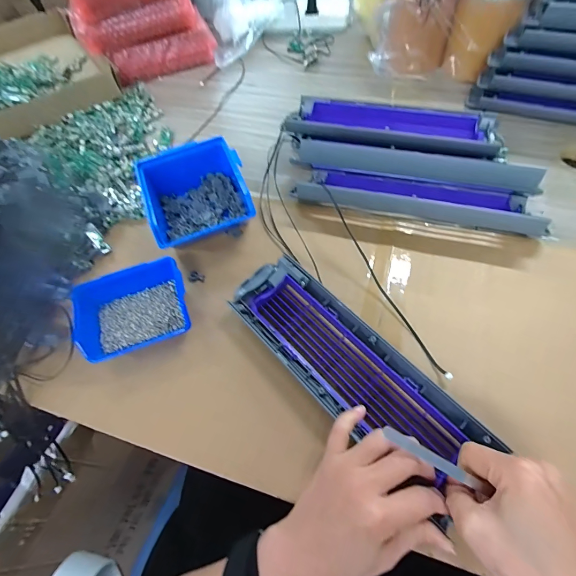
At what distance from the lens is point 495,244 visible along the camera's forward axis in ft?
1.27

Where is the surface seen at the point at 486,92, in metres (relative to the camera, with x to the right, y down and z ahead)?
(0.310, -0.304, 0.522)

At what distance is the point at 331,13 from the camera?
2.280 ft

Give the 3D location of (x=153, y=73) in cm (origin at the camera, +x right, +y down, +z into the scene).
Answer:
(-26.0, -41.6, 64.8)

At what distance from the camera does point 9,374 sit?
334 millimetres

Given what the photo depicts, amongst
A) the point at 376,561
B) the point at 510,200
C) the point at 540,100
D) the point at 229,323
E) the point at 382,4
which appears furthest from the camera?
the point at 382,4

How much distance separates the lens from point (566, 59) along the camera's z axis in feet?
1.48

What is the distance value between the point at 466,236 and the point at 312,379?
0.831ft

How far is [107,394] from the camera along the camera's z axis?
330 millimetres

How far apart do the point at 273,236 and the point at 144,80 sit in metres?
0.48

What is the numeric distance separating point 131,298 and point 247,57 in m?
0.56

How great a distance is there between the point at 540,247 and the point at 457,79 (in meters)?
0.36

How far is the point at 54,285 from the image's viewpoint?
15.00 inches

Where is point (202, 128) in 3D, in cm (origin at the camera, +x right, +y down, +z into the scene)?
(-14.3, -26.8, 56.1)

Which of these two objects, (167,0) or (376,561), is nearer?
(376,561)

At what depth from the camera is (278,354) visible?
32.3cm

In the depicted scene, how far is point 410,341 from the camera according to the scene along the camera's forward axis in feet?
1.12

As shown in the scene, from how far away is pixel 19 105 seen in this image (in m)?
0.57

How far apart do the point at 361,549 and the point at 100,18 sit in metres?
0.83

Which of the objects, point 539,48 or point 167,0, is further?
point 167,0

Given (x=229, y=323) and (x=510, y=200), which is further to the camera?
(x=510, y=200)

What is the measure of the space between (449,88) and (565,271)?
0.39m

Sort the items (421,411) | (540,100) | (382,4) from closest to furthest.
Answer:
(421,411) < (540,100) < (382,4)
